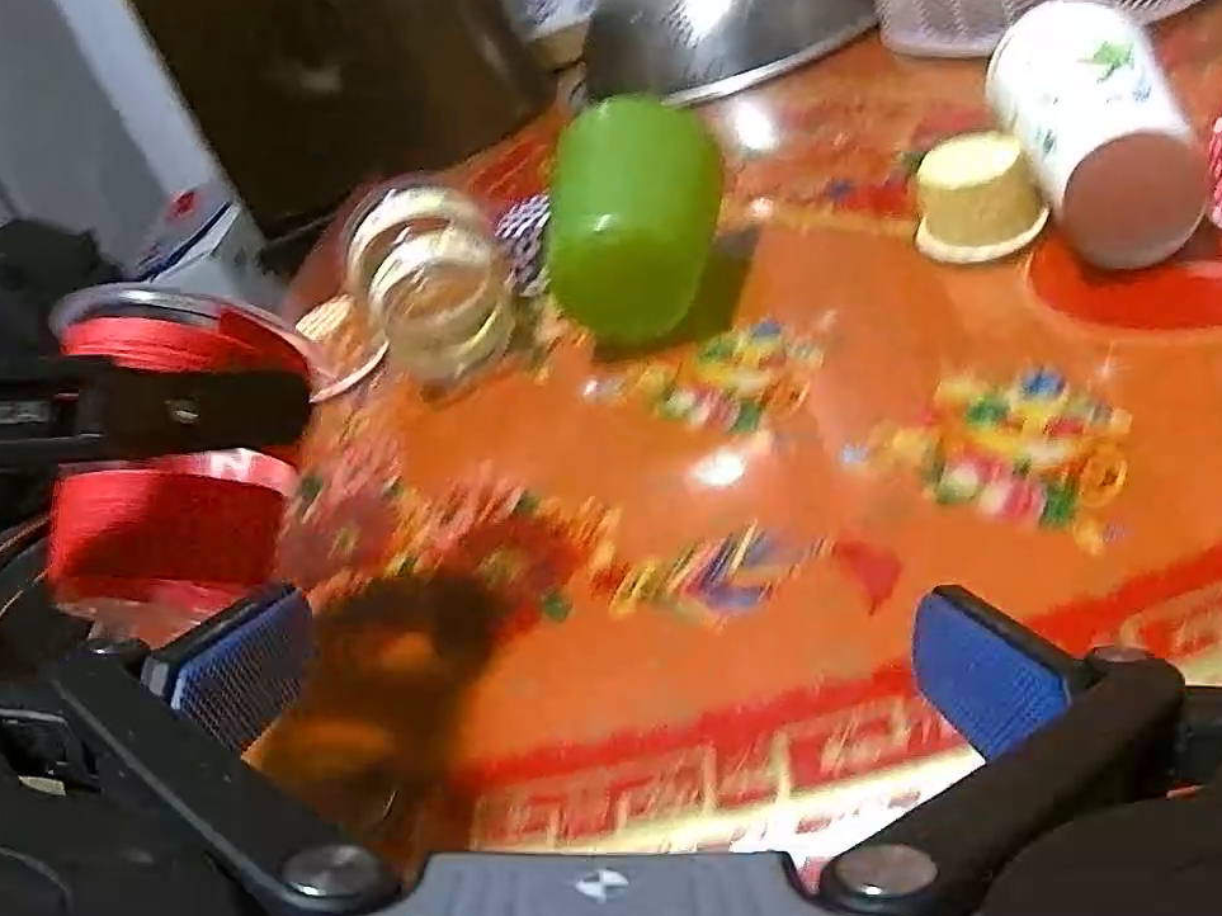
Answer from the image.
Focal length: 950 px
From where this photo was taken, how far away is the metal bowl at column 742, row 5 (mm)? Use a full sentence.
The metal bowl at column 742, row 5 has a depth from the camera of 590 mm.
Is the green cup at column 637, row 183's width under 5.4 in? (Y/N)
Y.
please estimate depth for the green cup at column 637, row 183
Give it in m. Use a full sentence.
Measured from the camera, the green cup at column 637, row 183 is 0.34 m away.
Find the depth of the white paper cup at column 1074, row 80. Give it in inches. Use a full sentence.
The distance from the camera to the white paper cup at column 1074, row 80 is 11 in.
